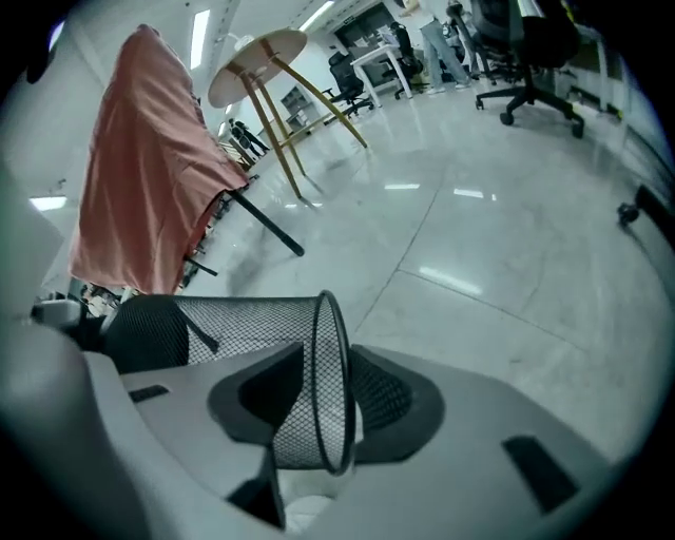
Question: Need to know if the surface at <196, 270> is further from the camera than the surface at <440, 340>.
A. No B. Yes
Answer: B

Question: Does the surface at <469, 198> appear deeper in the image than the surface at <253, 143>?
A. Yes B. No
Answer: B

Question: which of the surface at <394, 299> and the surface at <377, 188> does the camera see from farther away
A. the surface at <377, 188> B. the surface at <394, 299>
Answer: A

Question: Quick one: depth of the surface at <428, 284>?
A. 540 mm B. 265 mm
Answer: B

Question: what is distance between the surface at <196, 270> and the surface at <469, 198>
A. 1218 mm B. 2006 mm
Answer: B

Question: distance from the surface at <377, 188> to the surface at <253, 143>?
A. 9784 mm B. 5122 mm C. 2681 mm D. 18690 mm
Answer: B

